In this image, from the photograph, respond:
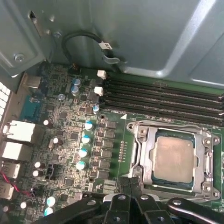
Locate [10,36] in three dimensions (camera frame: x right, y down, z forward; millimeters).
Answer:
(-71, -53, 131)

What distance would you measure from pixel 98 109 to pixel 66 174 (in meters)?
0.073

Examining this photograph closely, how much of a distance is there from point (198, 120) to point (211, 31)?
97mm

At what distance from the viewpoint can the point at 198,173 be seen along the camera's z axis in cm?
18.1

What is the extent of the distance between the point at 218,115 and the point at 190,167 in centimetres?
6.8

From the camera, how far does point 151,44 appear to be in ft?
0.570

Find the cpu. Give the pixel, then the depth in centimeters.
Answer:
[172, 158], 18.4 centimeters

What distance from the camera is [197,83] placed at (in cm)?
21.5

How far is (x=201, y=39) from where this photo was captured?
152 millimetres

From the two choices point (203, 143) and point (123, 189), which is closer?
point (123, 189)

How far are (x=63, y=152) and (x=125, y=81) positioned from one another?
0.342 ft

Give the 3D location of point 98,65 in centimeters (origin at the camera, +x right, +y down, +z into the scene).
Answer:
(-1.6, -5.4, 21.6)

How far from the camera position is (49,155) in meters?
0.191

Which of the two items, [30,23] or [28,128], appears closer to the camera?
[30,23]

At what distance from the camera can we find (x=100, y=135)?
0.645 feet

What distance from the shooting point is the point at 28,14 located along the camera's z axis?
5.18 inches

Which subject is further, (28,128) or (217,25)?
(28,128)

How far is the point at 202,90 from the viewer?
215 millimetres
